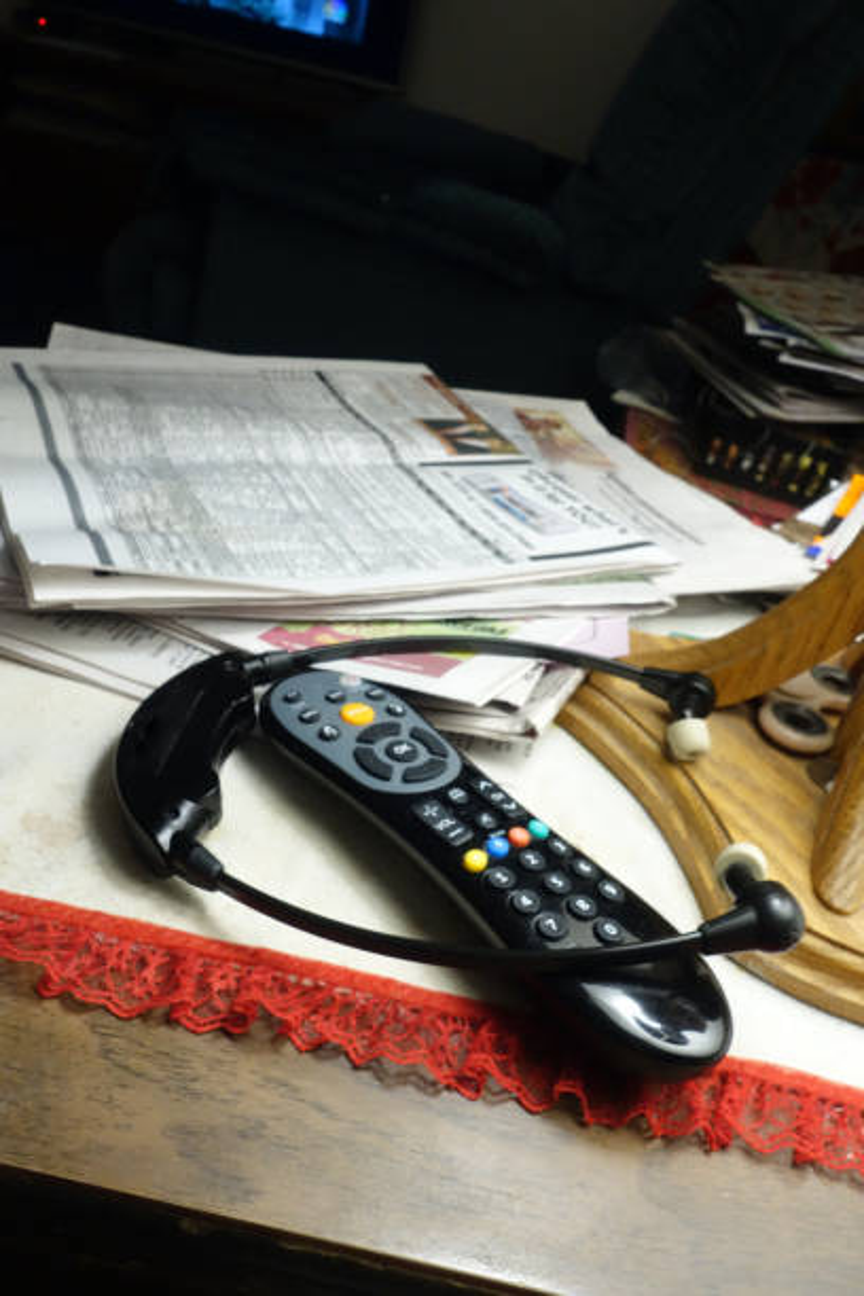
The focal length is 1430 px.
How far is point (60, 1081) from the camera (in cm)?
36.5
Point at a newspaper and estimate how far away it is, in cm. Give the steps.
Pixel: (596, 477)
Opposite edges: (49, 344), (812, 572)
Span in the image = √((812 − 49)² + (572 − 344)²) = 796 px
True span ≈ 40.1 cm
Distance from the camera = focal length × true span ÷ span in the image = 1430 × 40.1 ÷ 796 = 72.0 cm
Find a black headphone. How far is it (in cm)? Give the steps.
Pixel: (229, 712)
Opposite edges: (121, 744), (795, 903)
Span in the image = √((795 − 121)² + (903 − 744)²) = 693 px
True span ≈ 21.2 cm
Distance from the camera = focal length × true span ÷ span in the image = 1430 × 21.2 ÷ 693 = 43.7 cm
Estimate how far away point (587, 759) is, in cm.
52.8
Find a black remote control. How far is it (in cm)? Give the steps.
Pixel: (505, 869)
Opposite edges: (289, 678), (716, 1059)
Span in the image = √((716 − 289)² + (1059 − 678)²) = 572 px
True span ≈ 17.2 cm
Distance from the camera = focal length × true span ÷ span in the image = 1430 × 17.2 ÷ 572 = 43.0 cm
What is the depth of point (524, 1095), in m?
0.39
